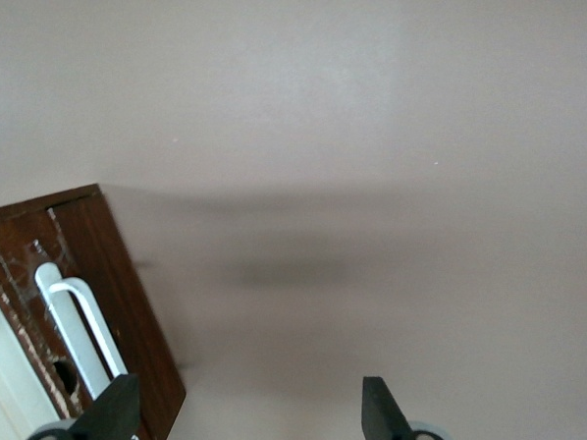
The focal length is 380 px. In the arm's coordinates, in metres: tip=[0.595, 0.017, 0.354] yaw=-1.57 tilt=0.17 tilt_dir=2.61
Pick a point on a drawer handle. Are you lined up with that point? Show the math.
Drawer handle: pixel (55, 289)
Where the gripper would land: (289, 197)
Error right in the image ≈ -0.225 m
Error up in the image ≈ -0.061 m
Image right, in the arm's axes = (cos(yaw), sin(yaw)) = (cos(-1.57), sin(-1.57)) = (0.001, -1.000)
Image up, in the arm's axes = (-sin(yaw), cos(yaw)) = (1.000, 0.001)
Move = error right * image right + error up * image up = -0.225 * (0.001, -1.000) + (-0.061) * (1.000, 0.001) = (-0.061, 0.225) m
Target = tip + move = (0.595, 0.017) + (-0.061, 0.225) = (0.534, 0.242) m
Distance to move = sqrt((-0.061)^2 + 0.225^2) = 0.233 m
Lined up (within 0.02 m)? 0.233 >= 0.02, so no
